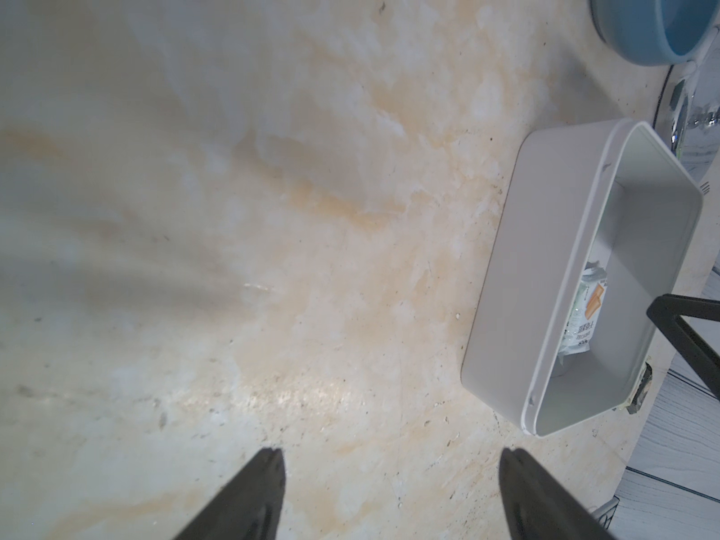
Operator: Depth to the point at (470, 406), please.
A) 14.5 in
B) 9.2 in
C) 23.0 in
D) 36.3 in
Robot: B) 9.2 in
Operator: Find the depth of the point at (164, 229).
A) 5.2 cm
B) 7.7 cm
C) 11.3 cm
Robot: C) 11.3 cm
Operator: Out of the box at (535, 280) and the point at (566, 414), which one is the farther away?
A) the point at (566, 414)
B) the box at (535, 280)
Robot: A) the point at (566, 414)
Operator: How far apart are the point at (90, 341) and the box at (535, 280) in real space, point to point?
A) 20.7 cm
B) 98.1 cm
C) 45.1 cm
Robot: A) 20.7 cm
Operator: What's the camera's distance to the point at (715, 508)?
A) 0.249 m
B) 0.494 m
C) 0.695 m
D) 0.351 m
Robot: B) 0.494 m
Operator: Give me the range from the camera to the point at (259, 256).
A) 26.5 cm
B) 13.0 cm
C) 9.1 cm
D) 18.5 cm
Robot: B) 13.0 cm
